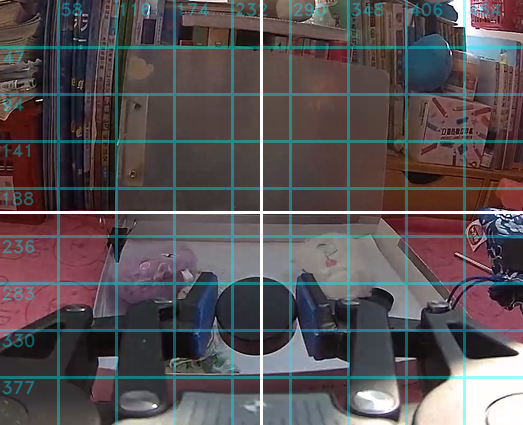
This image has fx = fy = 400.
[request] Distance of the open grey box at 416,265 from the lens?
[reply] 384 mm
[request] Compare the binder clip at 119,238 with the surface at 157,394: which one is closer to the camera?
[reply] The surface at 157,394
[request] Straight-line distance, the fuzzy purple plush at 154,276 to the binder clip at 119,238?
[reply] 82 mm
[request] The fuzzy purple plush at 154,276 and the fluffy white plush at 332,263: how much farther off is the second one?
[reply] 64 mm
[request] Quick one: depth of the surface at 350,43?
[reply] 446 mm
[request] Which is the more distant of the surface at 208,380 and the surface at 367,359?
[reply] The surface at 208,380
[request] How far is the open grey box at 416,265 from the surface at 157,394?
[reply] 366 mm
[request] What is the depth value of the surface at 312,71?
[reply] 444 mm
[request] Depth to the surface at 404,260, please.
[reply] 405 mm
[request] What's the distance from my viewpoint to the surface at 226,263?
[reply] 397 mm
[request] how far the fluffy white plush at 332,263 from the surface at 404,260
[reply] 101 mm
